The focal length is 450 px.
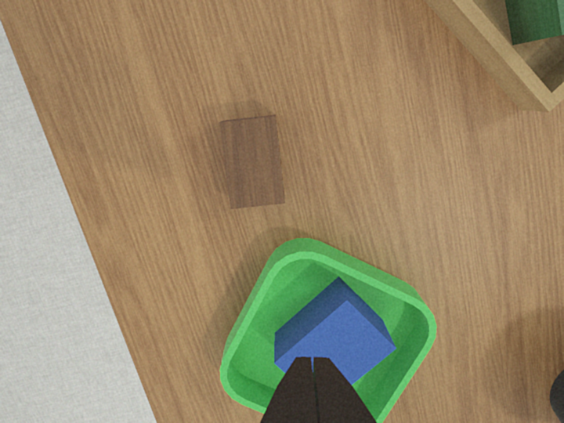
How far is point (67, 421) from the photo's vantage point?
1085 millimetres

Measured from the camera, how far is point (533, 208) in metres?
0.28

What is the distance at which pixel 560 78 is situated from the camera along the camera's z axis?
240mm

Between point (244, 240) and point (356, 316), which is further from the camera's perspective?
point (244, 240)

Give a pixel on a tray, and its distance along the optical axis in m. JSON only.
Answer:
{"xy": [295, 293], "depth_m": 0.291}

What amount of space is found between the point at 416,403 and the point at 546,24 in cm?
24.9

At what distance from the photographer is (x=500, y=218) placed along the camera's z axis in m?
0.28

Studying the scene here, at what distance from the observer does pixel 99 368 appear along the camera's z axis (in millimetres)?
1049

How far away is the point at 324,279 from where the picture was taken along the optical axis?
0.948 ft

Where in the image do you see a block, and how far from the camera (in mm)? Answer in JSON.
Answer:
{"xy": [252, 161], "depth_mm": 250}

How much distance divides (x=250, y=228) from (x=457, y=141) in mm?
137

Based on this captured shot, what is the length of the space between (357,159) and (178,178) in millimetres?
110

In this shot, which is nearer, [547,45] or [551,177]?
[547,45]

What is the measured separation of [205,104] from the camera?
26.4 cm

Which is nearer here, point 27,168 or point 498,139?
point 498,139

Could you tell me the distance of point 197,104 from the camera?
264mm

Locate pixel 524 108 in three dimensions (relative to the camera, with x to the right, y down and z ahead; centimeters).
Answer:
(14.1, -6.0, 26.0)

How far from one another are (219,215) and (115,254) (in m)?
0.07

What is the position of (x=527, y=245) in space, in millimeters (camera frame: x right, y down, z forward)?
(158, 22, 288)
